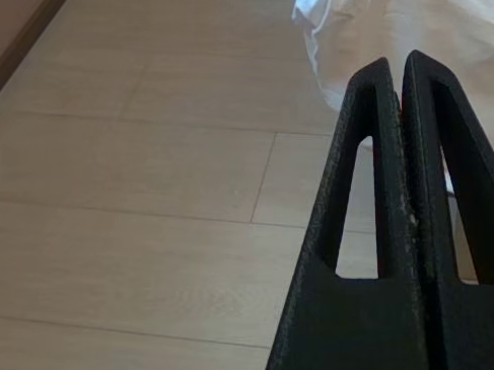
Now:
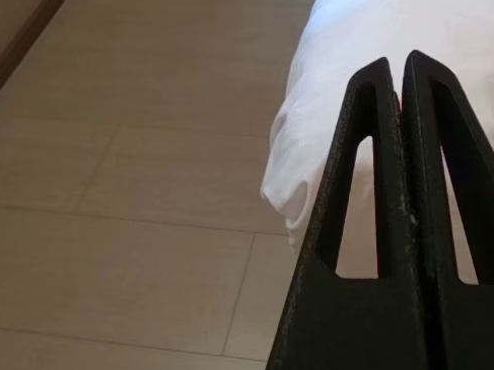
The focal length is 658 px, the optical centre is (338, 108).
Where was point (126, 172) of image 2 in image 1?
[163, 88]
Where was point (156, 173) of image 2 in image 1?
[189, 88]
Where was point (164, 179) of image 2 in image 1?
[196, 93]
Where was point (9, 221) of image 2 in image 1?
[64, 126]
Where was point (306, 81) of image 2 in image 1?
out of view
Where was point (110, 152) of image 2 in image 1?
[148, 72]
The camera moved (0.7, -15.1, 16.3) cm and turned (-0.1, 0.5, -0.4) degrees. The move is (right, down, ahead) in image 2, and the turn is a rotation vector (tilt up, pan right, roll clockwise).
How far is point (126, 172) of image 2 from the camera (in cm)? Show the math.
Match in image 1: (163, 88)
Lens distortion: small
Corrected for the turn = (163, 88) rotated by (0.1, -0.5, 0.4) degrees = (157, 86)
Shift in y = 86 - 172 = -86 px
Pixels from centre = 86 - 108 = -22 px
Depth = (focal length × move down - pixels from centre × move ahead) / shift = (658 × (-15.1) - (-22) × 16.3) / (-86) = (-9935.8 - (-358.6)) / (-86) = -9577.2 / (-86) = 111.4 cm
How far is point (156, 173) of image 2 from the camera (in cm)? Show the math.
Match in image 1: (189, 88)
Lens distortion: small
Corrected for the turn = (189, 88) rotated by (0.1, -0.5, 0.4) degrees = (183, 86)
Shift in y = 86 - 173 = -87 px
Pixels from centre = 86 - 108 = -22 px
Depth = (focal length × move down - pixels from centre × move ahead) / shift = (658 × (-15.1) - (-22) × 16.3) / (-87) = (-9935.8 - (-358.6)) / (-87) = -9577.2 / (-87) = 110.1 cm
